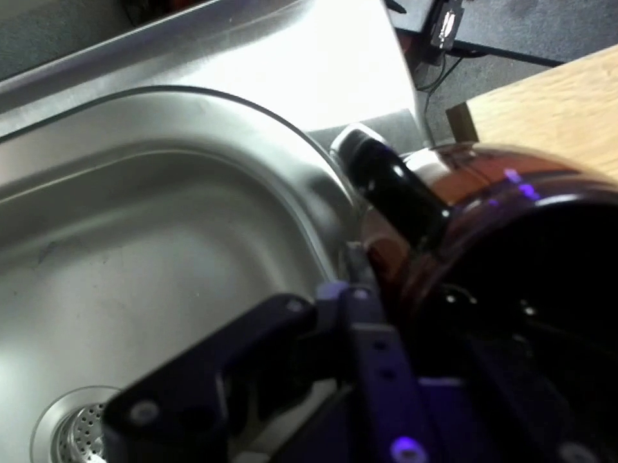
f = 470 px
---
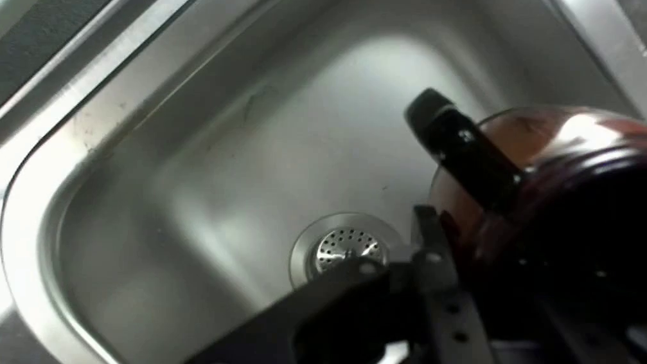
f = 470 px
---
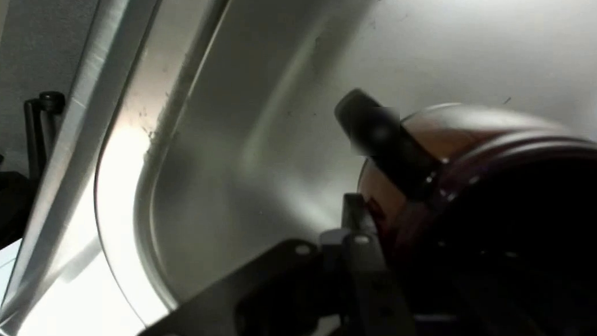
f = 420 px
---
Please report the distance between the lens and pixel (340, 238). The depth of pixel (340, 238) is 5.2 inches.
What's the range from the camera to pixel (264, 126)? Measured from the camera, pixel (264, 126) is 13.1 inches away.
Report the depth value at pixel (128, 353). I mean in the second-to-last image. The camera sees pixel (128, 353) at a depth of 13.9 inches.
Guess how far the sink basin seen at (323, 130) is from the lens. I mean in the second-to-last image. The depth at the sink basin seen at (323, 130) is 16.2 inches.
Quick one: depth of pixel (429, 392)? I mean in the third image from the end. The estimated depth of pixel (429, 392) from the camera is 3.8 inches.
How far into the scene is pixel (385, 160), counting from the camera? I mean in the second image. From the lens, pixel (385, 160) is about 16.3 inches away.
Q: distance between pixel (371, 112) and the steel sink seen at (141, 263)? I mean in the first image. Straight-line distance, pixel (371, 112) to the steel sink seen at (141, 263): 8.8 inches.
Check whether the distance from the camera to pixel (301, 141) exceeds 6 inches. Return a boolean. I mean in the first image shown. true
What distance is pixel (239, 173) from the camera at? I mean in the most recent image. The distance from the camera to pixel (239, 173) is 13.0 inches.
